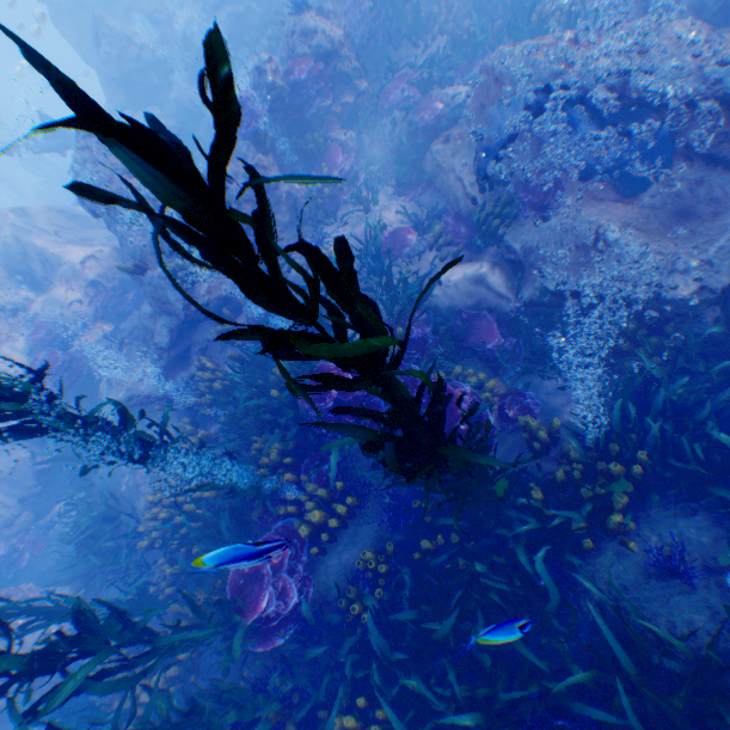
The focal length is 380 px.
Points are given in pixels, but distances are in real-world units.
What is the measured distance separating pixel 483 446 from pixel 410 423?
5.24ft

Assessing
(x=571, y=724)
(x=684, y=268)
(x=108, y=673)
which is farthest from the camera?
(x=684, y=268)

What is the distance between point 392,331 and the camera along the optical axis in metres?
1.92

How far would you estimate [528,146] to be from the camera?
749 centimetres

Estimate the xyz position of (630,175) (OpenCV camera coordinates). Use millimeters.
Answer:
(5167, -3694, 7530)

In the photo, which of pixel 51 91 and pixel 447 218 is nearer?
pixel 447 218

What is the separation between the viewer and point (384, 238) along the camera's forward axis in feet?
29.1

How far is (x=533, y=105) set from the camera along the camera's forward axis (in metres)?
5.97

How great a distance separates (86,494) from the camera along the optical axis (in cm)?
1044

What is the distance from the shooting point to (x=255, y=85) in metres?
9.17

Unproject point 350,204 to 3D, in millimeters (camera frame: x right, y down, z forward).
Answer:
(-377, -4191, 10093)

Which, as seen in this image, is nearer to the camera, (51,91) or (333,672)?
(333,672)

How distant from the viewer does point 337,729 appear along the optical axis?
4.79 meters

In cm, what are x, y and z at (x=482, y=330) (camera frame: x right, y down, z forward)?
(221, -65, 724)

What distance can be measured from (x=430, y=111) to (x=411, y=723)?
1182 centimetres

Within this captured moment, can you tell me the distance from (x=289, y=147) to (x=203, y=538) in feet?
30.9

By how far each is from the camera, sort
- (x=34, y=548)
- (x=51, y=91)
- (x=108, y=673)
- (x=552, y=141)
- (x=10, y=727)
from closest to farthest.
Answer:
(x=108, y=673), (x=552, y=141), (x=10, y=727), (x=34, y=548), (x=51, y=91)

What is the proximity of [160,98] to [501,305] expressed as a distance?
19385 millimetres

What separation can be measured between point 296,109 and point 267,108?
2.90 ft

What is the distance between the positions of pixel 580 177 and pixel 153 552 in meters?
11.5

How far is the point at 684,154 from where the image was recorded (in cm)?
611

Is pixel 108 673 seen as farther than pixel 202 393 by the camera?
No

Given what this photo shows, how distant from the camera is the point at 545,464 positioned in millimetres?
6049
